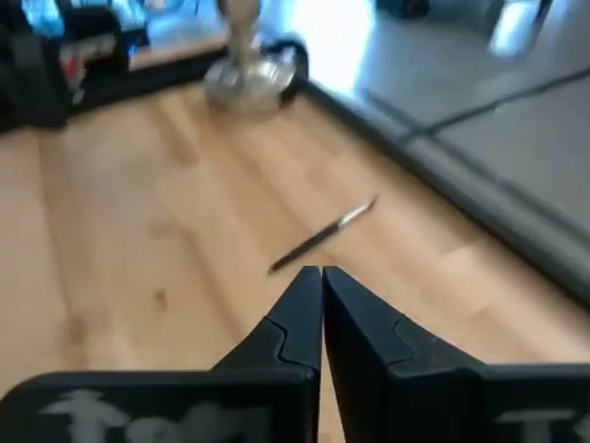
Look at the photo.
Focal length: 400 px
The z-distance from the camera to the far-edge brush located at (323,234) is 14.5 in.
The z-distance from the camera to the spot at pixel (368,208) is 15.6 in.
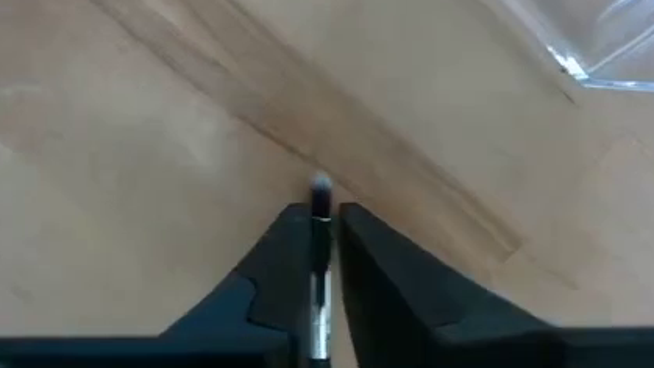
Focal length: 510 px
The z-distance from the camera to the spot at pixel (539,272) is 4.6 in.
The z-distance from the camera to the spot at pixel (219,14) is 4.0 in.
